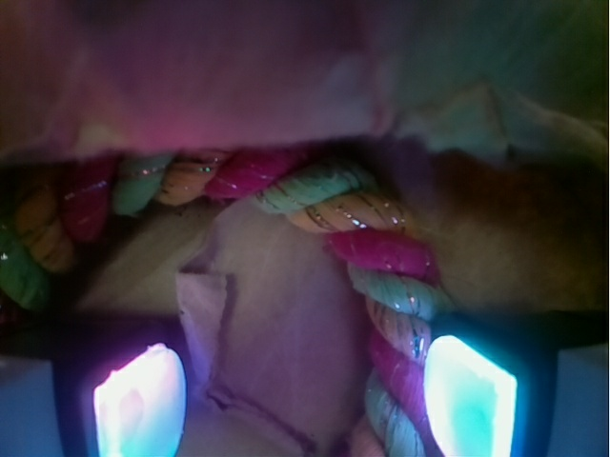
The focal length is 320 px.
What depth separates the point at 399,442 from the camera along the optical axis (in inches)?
2.25

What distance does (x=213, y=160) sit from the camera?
0.060 metres

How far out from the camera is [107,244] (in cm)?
6.8

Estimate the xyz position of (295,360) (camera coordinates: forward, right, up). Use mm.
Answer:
(67, 1, -27)

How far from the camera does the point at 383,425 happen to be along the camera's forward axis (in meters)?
0.059

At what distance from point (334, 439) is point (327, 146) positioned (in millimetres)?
61

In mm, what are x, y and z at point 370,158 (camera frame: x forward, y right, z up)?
(67, 17, 16)

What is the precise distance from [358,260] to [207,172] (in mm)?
34

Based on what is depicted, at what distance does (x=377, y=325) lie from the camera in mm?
62

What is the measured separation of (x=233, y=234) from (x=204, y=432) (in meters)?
0.042

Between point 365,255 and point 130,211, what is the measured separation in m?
0.048

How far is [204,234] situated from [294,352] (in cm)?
3.2

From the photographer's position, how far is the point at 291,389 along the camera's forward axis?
66mm

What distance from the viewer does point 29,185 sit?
53mm

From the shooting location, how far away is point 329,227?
6.3 cm

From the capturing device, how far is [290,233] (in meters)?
0.070

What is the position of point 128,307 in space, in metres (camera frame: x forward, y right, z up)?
(0.067, -0.035, -0.016)

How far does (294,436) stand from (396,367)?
0.026 m
